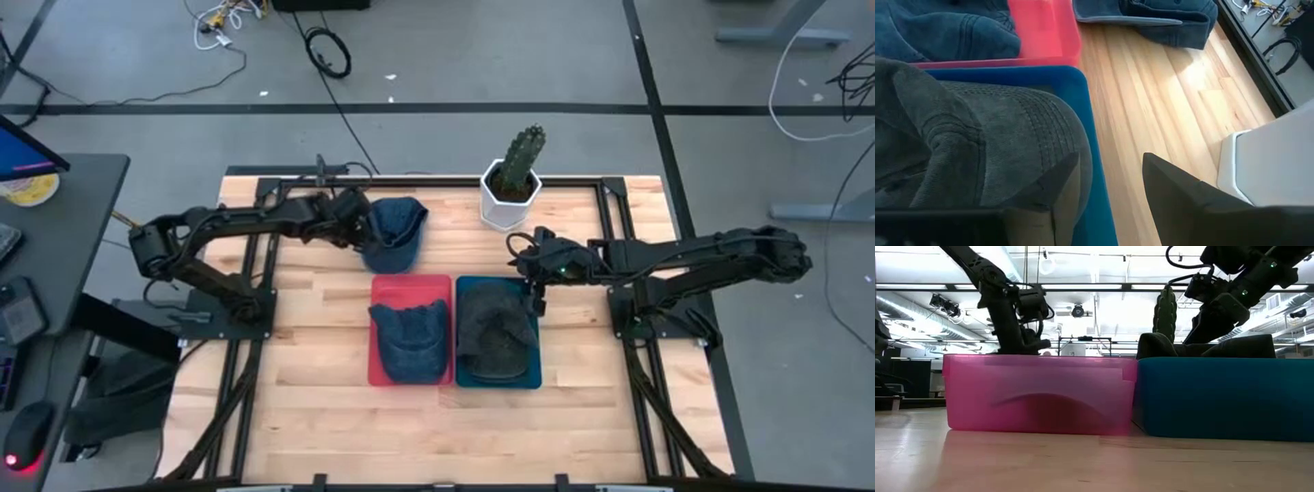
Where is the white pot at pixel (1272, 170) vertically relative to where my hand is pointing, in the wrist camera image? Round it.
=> Looks like 2 in down.
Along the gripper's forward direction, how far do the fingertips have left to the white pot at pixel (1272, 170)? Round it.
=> 3 in more.
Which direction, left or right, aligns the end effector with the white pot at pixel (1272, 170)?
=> Right!
